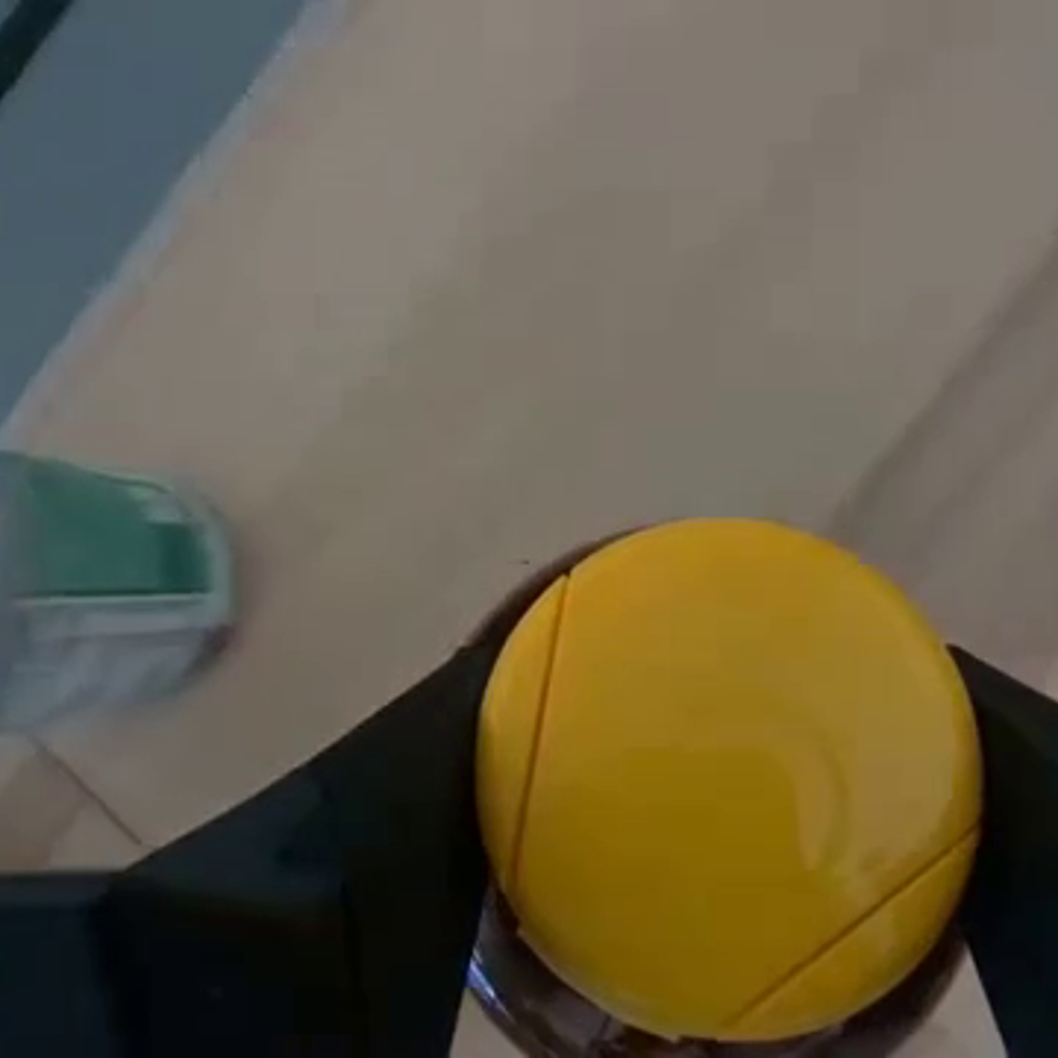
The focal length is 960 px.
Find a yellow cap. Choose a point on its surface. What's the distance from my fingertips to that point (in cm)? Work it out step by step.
Where the fingertips would meet: at (717, 704), depth ≈ 11.0 cm
Yellow cap: at (730, 765), depth ≈ 8.4 cm
Ahead = object depth - fingertip depth = 8.4 - 11.0 = -2.6 cm
Right of the fingertips ≈ -0.1 cm
Down from the fingertips ≈ 0.1 cm
Distance = √(ahead² + right² + down²) = √((-2.6)² + (-0.1)² + 0.1²) = 2.6 cm
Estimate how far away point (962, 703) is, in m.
0.089
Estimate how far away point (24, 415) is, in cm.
27.9
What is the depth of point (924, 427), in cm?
28.5
